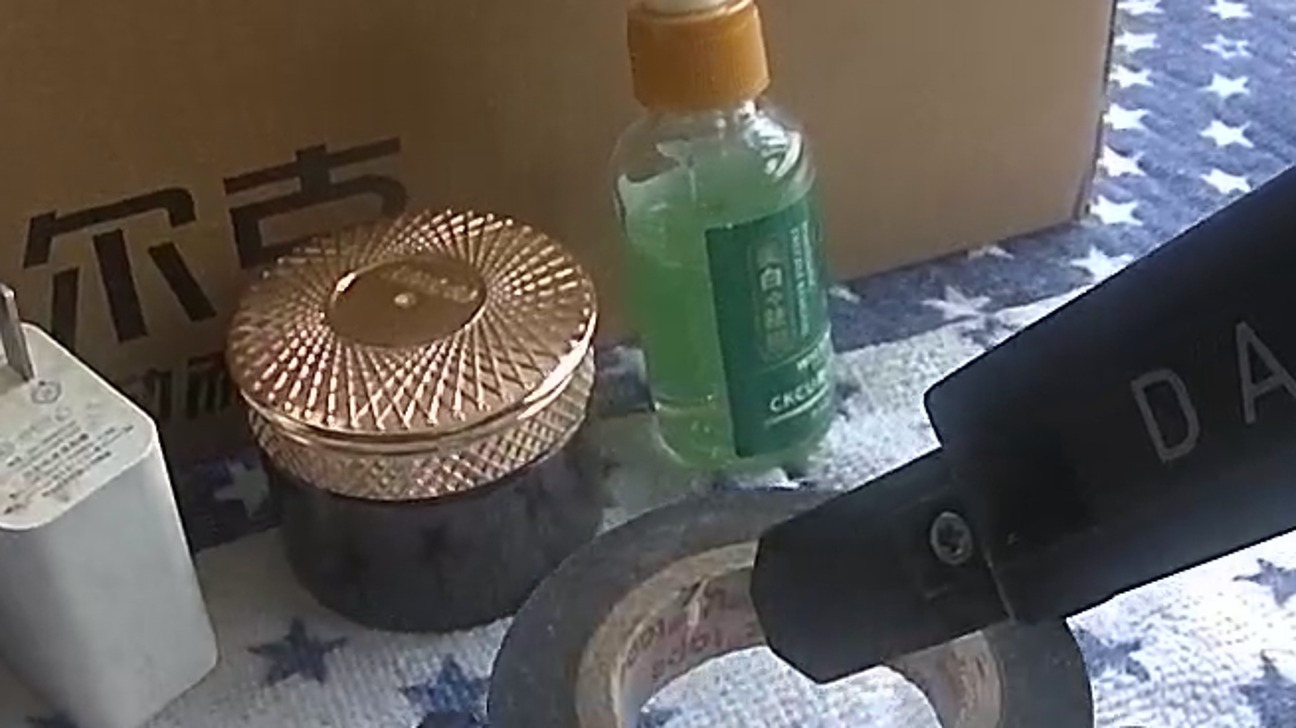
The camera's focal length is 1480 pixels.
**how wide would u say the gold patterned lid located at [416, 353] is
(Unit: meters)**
Around 0.053 m.

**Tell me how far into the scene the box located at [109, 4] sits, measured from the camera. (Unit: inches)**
Around 7.6 in.

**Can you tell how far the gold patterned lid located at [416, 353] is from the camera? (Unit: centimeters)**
Around 20.5 cm.

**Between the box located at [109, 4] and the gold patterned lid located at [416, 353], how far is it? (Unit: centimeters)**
Around 6.9 cm.

